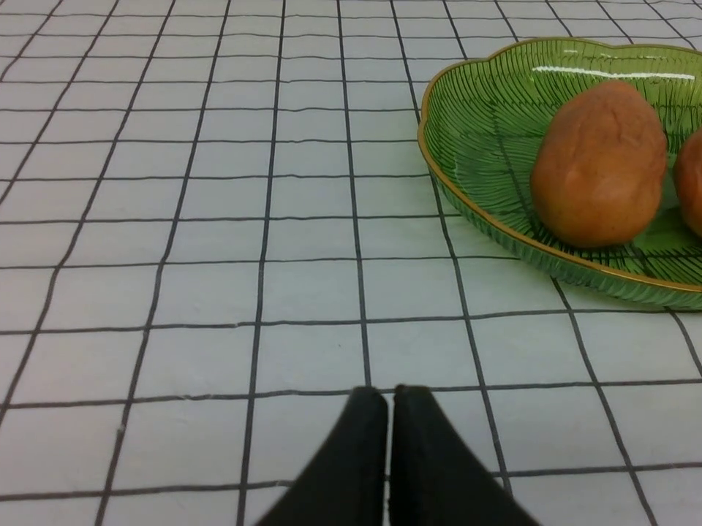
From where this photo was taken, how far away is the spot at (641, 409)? 10.6 inches
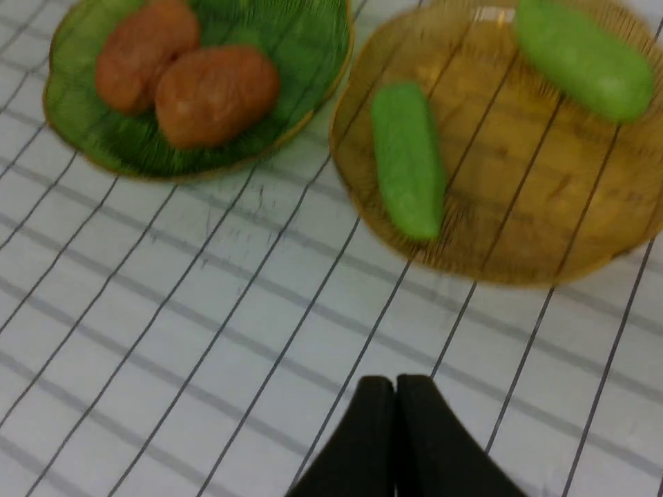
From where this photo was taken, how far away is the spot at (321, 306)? 16.9 inches
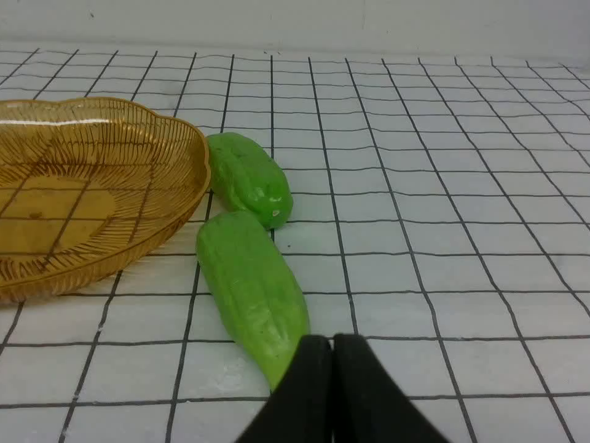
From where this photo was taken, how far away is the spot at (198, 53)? 28.5 inches
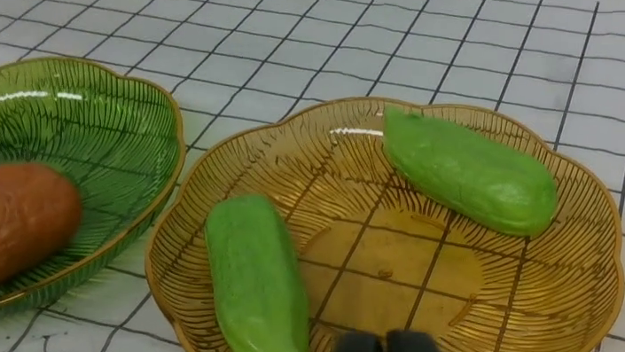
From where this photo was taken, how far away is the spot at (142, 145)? 21.5 inches
